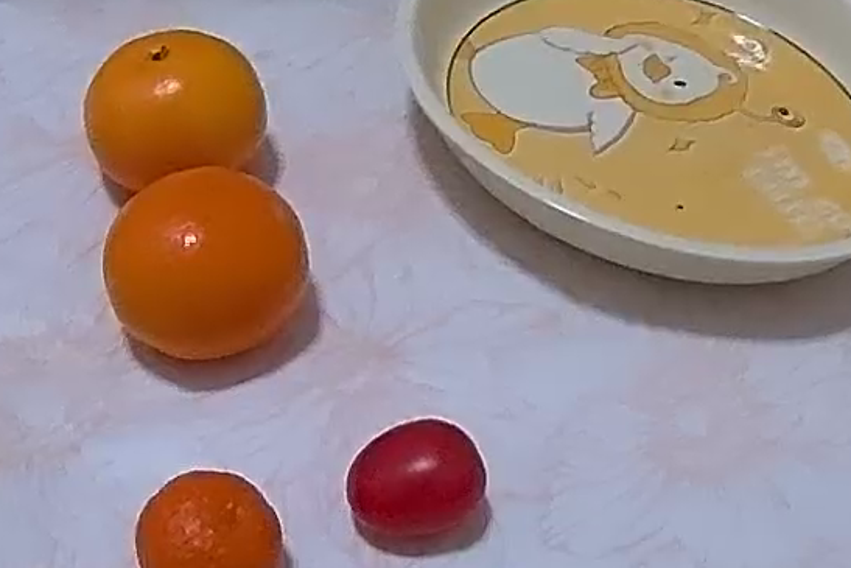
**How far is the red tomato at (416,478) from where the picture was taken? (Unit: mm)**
Approximately 292 mm.

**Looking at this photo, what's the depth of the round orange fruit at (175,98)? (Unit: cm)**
34.4 cm from the camera.

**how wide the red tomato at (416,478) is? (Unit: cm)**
I'd estimate 3.5 cm.

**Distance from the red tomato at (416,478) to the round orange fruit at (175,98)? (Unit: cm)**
approx 14.5 cm

